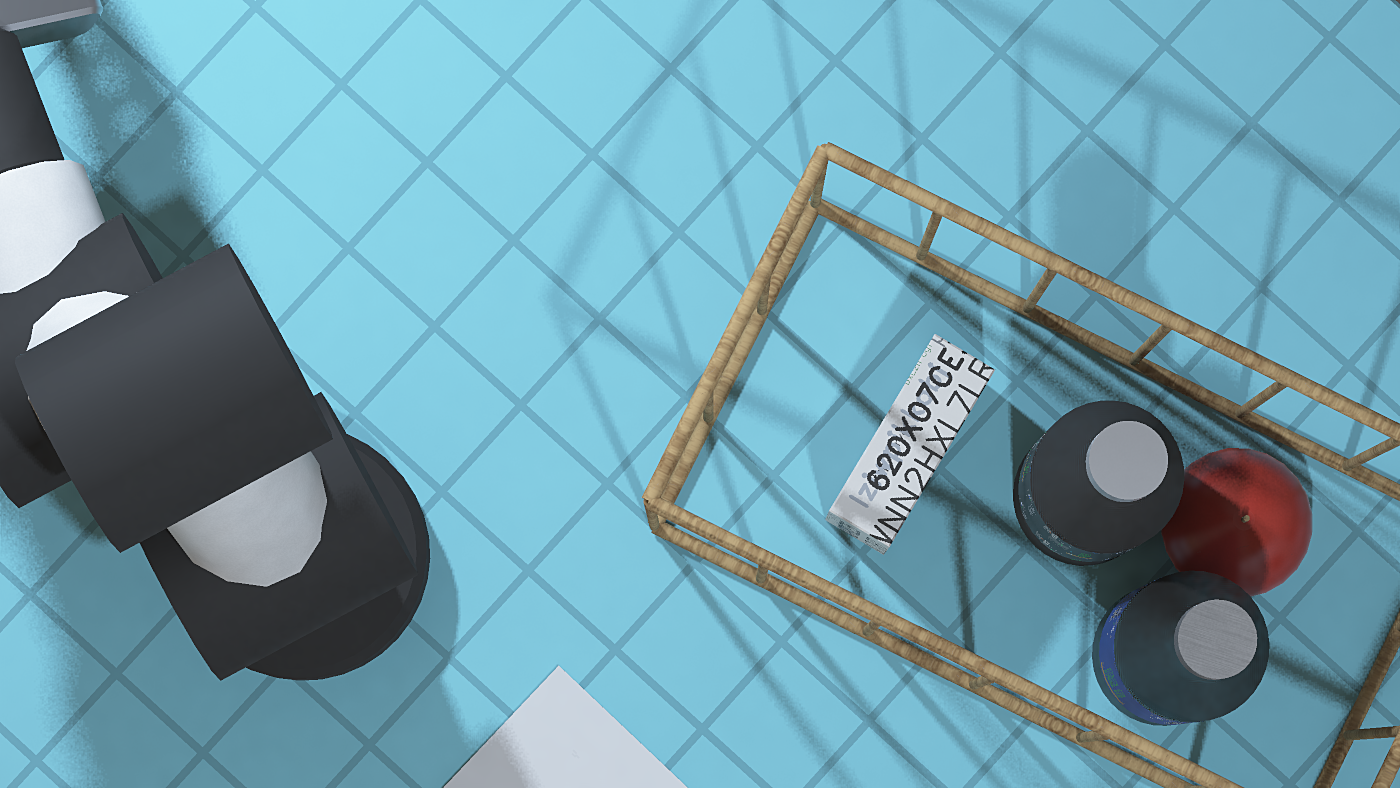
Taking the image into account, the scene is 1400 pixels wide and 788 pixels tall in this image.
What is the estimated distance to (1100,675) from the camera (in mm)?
2086

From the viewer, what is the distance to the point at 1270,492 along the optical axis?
206.3 cm

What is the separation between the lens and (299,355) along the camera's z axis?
83.61 inches

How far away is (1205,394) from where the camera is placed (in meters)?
2.114

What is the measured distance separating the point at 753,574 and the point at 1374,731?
276 millimetres

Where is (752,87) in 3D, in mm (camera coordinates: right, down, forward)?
(22, -131, 2132)

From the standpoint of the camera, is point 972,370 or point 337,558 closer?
point 337,558

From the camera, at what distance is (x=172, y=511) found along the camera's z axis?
1.803 m

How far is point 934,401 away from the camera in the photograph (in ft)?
6.723

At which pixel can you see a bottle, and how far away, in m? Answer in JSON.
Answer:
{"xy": [1098, 483], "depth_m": 1.887}

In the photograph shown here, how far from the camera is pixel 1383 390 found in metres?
2.121

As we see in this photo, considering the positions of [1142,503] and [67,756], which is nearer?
[1142,503]

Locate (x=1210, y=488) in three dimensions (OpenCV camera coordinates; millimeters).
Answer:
(212, 39, 2065)

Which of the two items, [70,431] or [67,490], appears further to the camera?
[67,490]

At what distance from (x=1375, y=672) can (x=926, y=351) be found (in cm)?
24.1

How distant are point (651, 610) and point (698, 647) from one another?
0.025 metres

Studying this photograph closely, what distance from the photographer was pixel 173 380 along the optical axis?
178.0 centimetres

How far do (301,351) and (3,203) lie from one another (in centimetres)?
26.2
